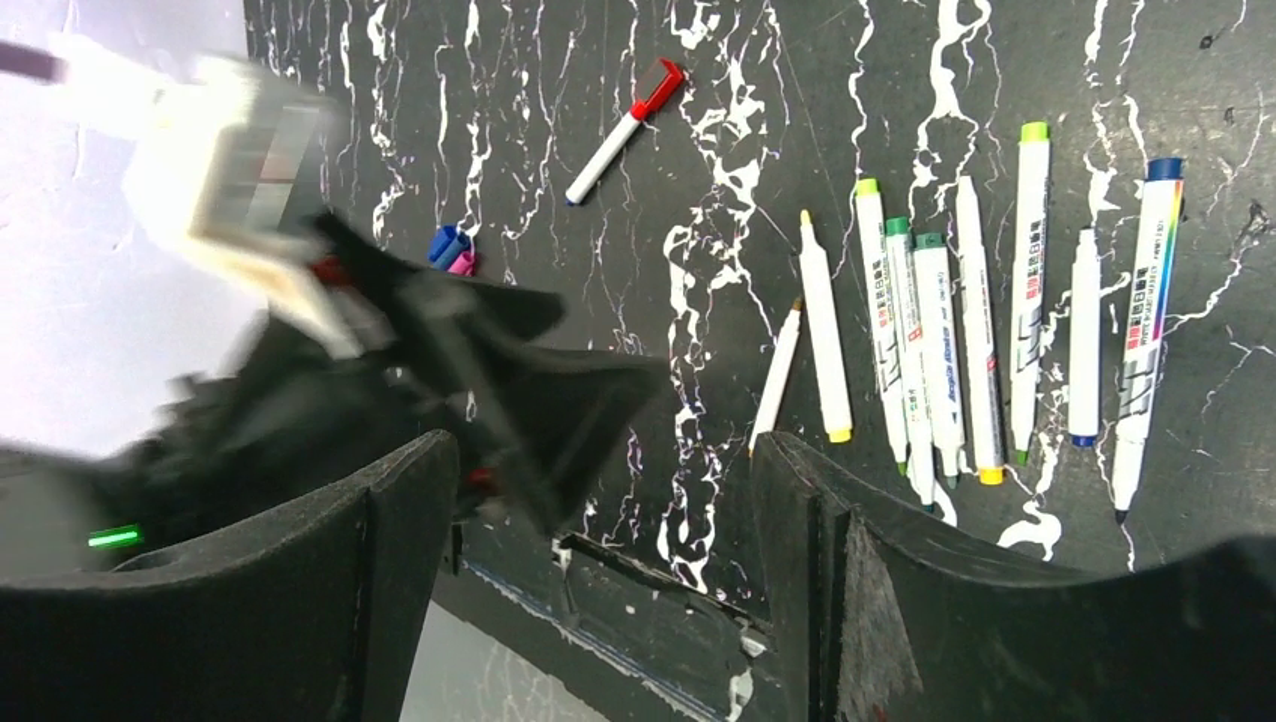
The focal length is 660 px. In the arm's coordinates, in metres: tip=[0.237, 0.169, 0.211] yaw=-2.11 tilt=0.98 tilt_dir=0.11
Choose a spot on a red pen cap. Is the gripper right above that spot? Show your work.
Red pen cap: pixel (662, 78)
Where the gripper would land: (896, 357)
Offset right in the image ≈ -0.132 m
Offset up in the image ≈ 0.140 m
Image right, in the arm's axes = (cos(yaw), sin(yaw)) = (cos(-2.11), sin(-2.11)) = (-0.513, -0.858)
Image up, in the arm's axes = (-sin(yaw), cos(yaw)) = (0.858, -0.513)
Move = offset right × image right + offset up × image up = -0.132 × (-0.513, -0.858) + 0.140 × (0.858, -0.513) = (0.188, 0.041) m
Goal = tip + move = (0.237, 0.169) + (0.188, 0.041) = (0.425, 0.210) m
Distance to move = √(0.188² + 0.041²) = 0.192 m
Lined up (within 0.02 m)? 0.192 ≥ 0.02, so no
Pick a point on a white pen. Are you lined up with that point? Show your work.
White pen: pixel (1034, 136)
Where the gripper would land: (896, 357)
Offset right in the image ≈ 0.047 m
Offset up in the image ≈ 0.090 m
Image right, in the arm's axes = (cos(yaw), sin(yaw)) = (cos(-2.11), sin(-2.11)) = (-0.513, -0.858)
Image up, in the arm's axes = (-sin(yaw), cos(yaw)) = (0.858, -0.513)
Move = offset right × image right + offset up × image up = 0.047 × (-0.513, -0.858) + 0.090 × (0.858, -0.513) = (0.053, -0.086) m
Goal = tip + move = (0.237, 0.169) + (0.053, -0.086) = (0.290, 0.083) m
Distance to move = √(0.053² + (-0.086)²) = 0.101 m
Lined up (within 0.02 m)? 0.101 ≥ 0.02, so no
